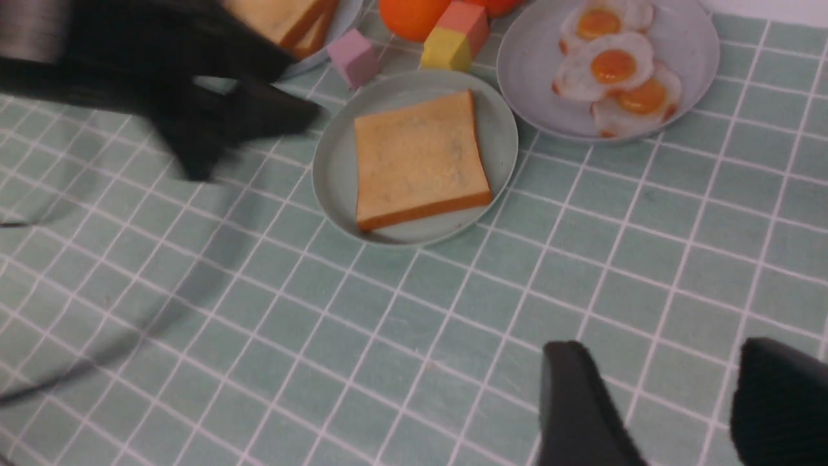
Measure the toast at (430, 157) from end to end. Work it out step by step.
Actual size ~ 10.5 cm
Edge pixels: (357, 174), (477, 147)
Apparent size = sqrt((477 - 357)**2 + (174 - 147)**2) = 123 px
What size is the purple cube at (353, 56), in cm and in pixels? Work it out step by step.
Actual size ~ 5.0 cm
Edge pixels: (341, 37), (369, 80)
Apparent size = sqrt((369 - 341)**2 + (80 - 37)**2) = 51 px
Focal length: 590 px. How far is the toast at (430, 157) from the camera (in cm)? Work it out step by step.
Distance = focal length * actual size / apparent size = 590 * 10.5 / 123 = 50.4 cm
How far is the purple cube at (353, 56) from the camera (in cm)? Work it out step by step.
Distance = focal length * actual size / apparent size = 590 * 5.0 / 51 = 57.8 cm
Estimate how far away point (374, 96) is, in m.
0.580
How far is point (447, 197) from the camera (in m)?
0.482
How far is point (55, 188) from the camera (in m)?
0.651
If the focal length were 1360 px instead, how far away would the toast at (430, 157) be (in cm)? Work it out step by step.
Distance = focal length * actual size / apparent size = 1360 * 10.5 / 123 = 116.1 cm
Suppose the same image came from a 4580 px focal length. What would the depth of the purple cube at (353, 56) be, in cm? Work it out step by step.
Distance = focal length * actual size / apparent size = 4580 * 5.0 / 51 = 449.0 cm
